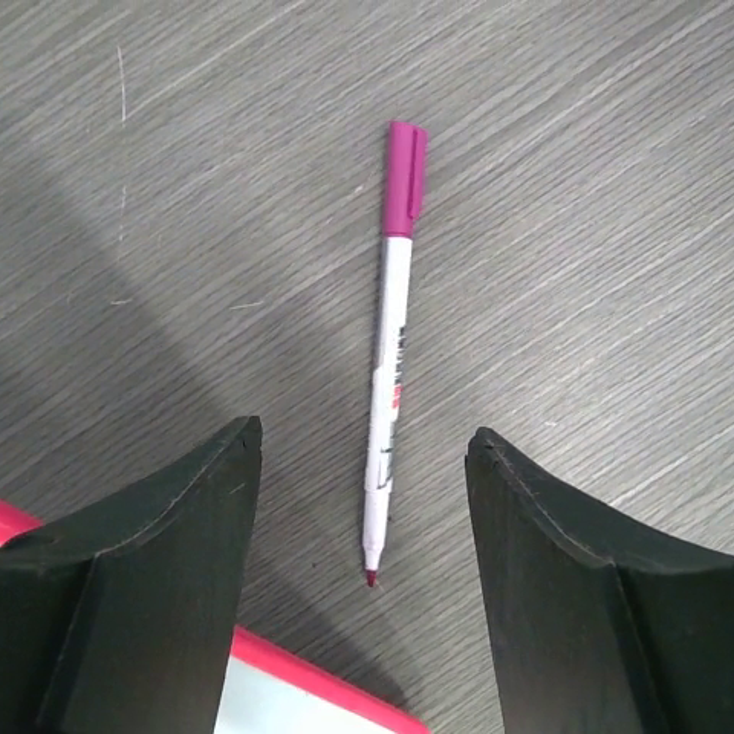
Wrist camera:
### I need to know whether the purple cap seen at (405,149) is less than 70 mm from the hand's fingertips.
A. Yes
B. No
B.

